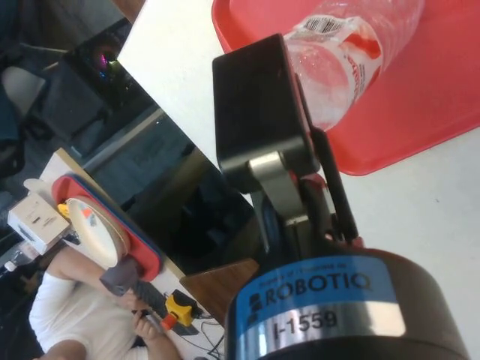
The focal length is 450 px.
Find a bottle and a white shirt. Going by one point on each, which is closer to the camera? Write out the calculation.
Bottle: pixel (349, 40), depth ≈ 29.8 cm
White shirt: pixel (70, 310), depth ≈ 178.3 cm
Comparison: 29.8 < 178.3
Answer: bottle
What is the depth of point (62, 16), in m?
2.054
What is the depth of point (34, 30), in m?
2.254
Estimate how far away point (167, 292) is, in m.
1.431
